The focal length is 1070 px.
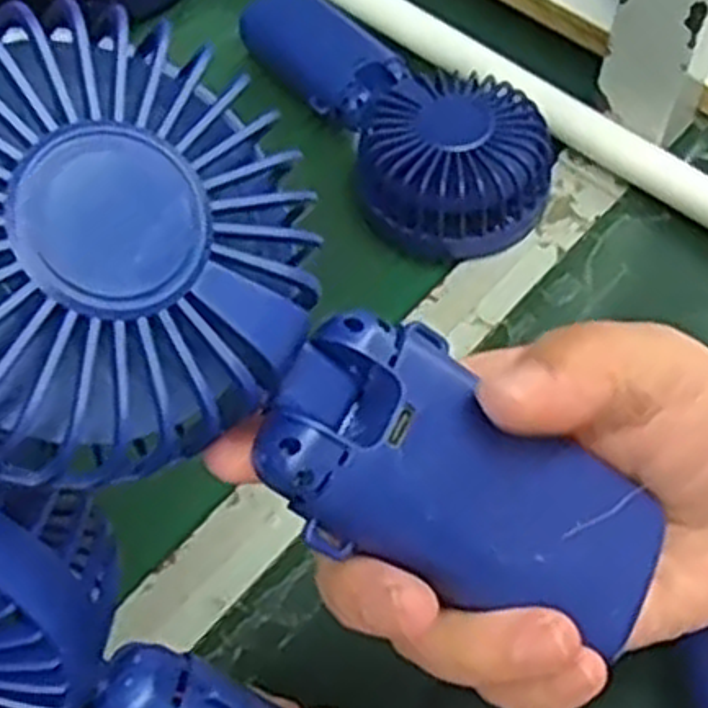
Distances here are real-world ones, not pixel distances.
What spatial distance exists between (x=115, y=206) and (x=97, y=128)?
0.014 m

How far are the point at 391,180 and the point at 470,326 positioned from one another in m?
0.071

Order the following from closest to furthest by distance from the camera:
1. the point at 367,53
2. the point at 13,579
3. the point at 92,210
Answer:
the point at 92,210 < the point at 13,579 < the point at 367,53

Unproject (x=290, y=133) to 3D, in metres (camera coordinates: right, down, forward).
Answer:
(-0.031, -0.108, 0.528)

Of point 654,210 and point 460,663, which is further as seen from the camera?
point 654,210

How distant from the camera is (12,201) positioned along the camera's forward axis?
18.0 cm

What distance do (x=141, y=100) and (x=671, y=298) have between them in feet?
1.083

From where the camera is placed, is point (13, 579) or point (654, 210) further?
point (654, 210)

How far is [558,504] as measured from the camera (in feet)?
0.757

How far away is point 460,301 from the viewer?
0.465 metres

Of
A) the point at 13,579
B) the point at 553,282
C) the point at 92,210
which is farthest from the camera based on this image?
the point at 553,282

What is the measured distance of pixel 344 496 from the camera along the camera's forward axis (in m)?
0.214

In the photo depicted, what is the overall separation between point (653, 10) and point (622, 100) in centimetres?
5.2

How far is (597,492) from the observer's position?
0.778 ft

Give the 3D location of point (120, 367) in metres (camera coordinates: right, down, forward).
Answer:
(-0.040, 0.002, 0.187)

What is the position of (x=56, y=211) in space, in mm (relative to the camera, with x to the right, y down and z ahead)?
(-49, -24, 182)

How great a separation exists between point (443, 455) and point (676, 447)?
5.9cm

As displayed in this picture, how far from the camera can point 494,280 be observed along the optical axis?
1.554 ft

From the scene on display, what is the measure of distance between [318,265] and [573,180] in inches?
5.01

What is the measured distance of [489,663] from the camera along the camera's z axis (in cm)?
22.2

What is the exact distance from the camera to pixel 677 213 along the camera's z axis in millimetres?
480

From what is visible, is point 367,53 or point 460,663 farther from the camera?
point 367,53

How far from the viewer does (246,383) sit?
19.5 centimetres
